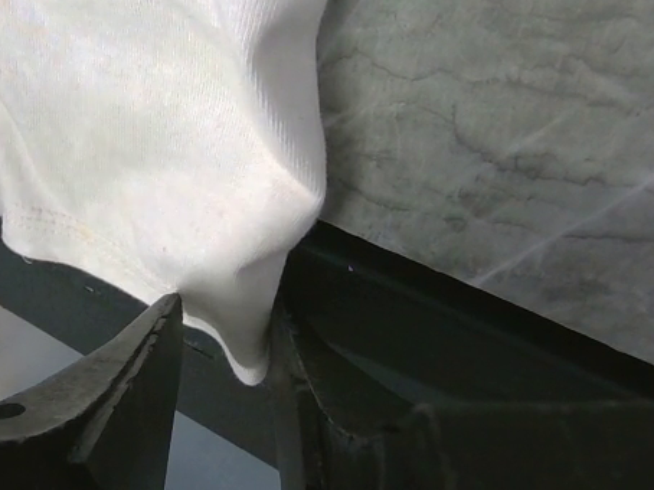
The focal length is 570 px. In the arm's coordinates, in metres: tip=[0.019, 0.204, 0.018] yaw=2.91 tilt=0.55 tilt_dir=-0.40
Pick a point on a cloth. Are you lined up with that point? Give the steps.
Cloth: pixel (94, 62)
Going straight down, the gripper lands at: (224, 309)
Offset right in the picture: about -0.029 m
Offset up in the picture: about 0.062 m
Picture right, in the arm's axes = (cos(yaw), sin(yaw)) = (cos(2.91), sin(2.91)) = (-0.973, 0.230)
Picture up, in the arm's axes = (-sin(yaw), cos(yaw)) = (-0.230, -0.973)
Move = offset right * picture right + offset up * picture up = -0.029 * (-0.973, 0.230) + 0.062 * (-0.230, -0.973) = (0.014, -0.067) m
New position = tip + move = (0.019, 0.204) + (0.014, -0.067) = (0.033, 0.137) m
Length of the move = sqrt(0.014^2 + (-0.067)^2) = 0.068 m
Lined up (within 0.02 m)? 0.068 >= 0.02, so no
